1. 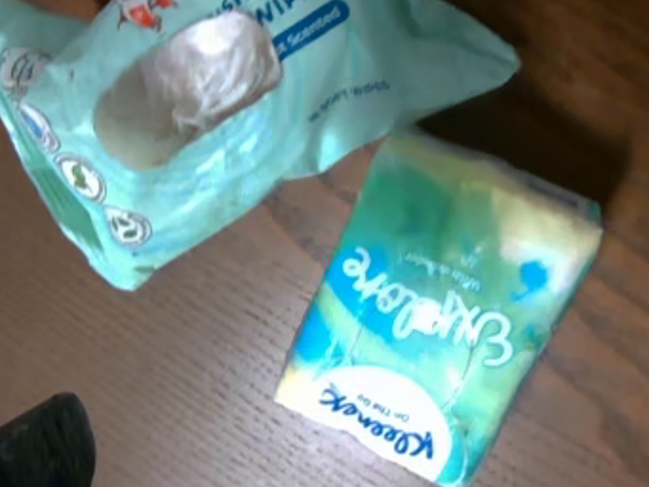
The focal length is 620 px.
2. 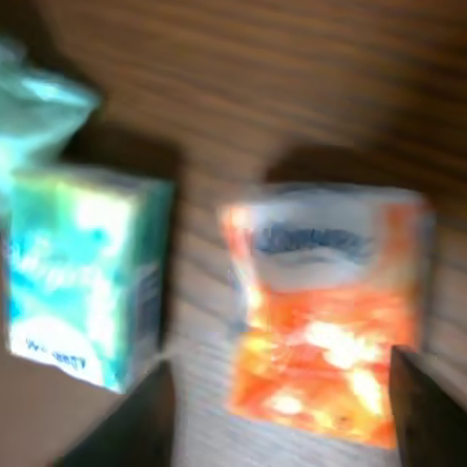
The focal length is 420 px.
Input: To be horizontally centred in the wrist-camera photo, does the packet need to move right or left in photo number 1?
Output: Left
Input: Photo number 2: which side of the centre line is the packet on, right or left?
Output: Right
